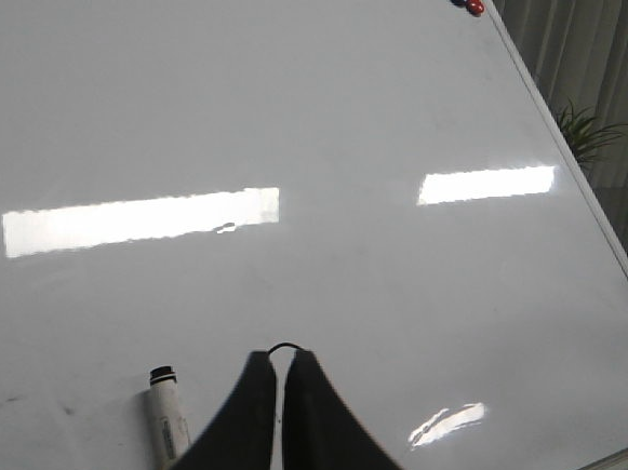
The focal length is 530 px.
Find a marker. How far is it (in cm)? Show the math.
Position in the image: (172, 442)
Opposite edges: (153, 422), (184, 419)
Span in pixels = √((184 - 153)² + (422 - 419)²) = 31 px
Real span ≈ 1.8 cm
Depth = focal length · real span / span in pixels = 530 · 1.8 / 31 = 30.8 cm
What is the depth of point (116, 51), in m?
0.439
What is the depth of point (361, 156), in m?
0.513
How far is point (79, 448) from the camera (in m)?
0.304
